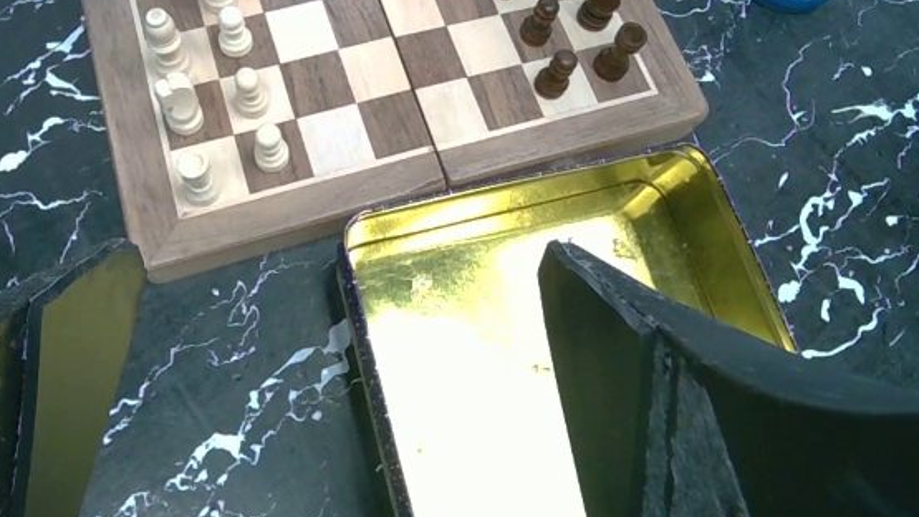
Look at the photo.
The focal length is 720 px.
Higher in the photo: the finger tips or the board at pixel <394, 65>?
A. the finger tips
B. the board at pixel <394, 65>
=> B. the board at pixel <394, 65>
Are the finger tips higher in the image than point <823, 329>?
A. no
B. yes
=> B. yes
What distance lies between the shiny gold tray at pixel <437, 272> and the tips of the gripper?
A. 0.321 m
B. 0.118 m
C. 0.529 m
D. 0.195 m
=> D. 0.195 m
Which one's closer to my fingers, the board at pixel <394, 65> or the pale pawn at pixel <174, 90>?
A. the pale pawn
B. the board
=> A. the pale pawn
